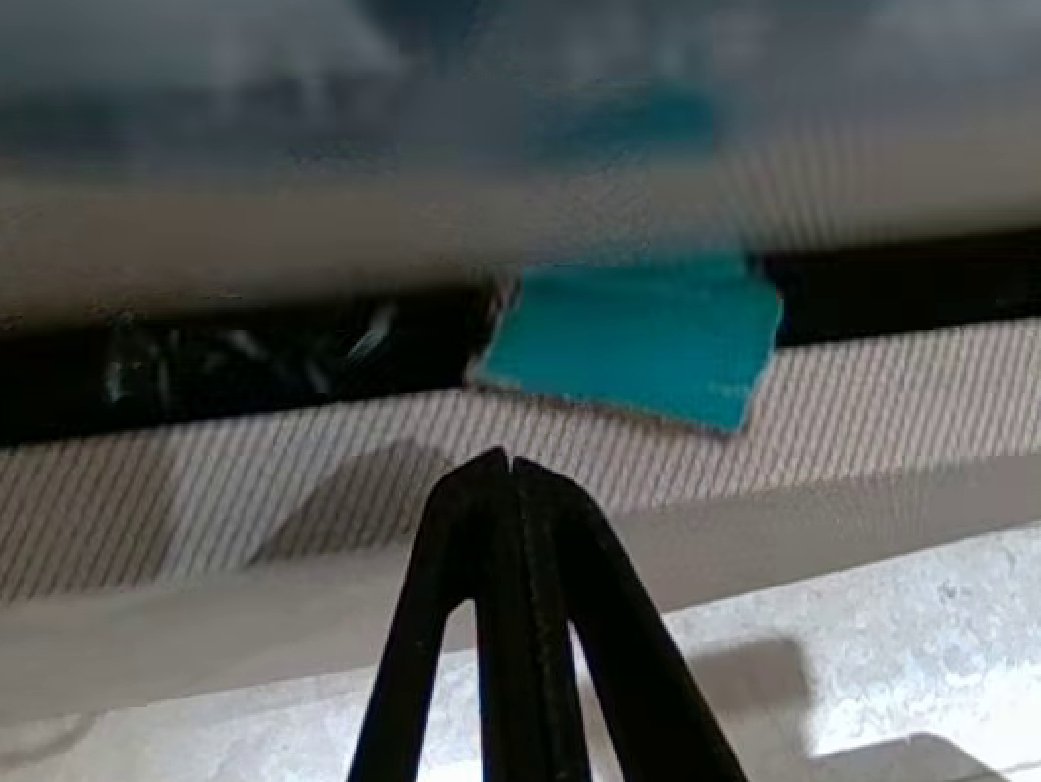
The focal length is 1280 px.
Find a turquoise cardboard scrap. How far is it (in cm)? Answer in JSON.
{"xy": [639, 335], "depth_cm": 13.0}
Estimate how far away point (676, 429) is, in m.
0.137
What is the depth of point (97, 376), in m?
0.137
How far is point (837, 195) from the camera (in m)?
0.128
